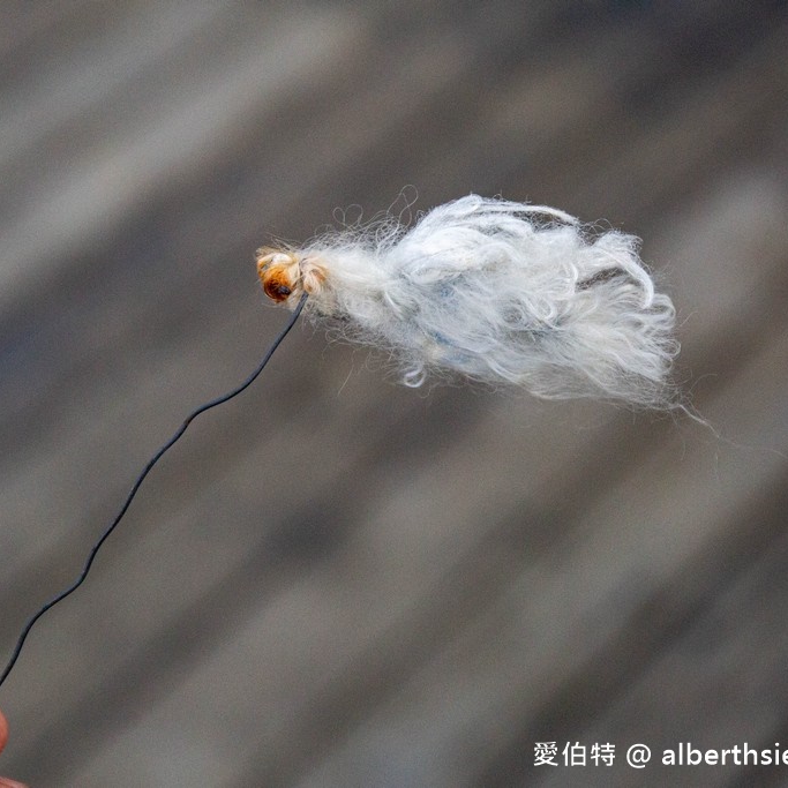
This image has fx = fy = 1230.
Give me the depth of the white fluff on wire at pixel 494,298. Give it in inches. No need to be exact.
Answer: That's 7 in.
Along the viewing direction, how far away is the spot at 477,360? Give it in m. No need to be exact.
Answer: Its depth is about 0.17 m.
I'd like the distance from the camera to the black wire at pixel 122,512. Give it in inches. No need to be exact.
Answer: The black wire at pixel 122,512 sits about 6 in away.
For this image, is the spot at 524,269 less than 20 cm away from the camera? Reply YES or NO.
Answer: YES
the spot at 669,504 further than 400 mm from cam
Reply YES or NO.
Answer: NO
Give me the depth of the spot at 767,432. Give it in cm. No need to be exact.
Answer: Its depth is about 23 cm.
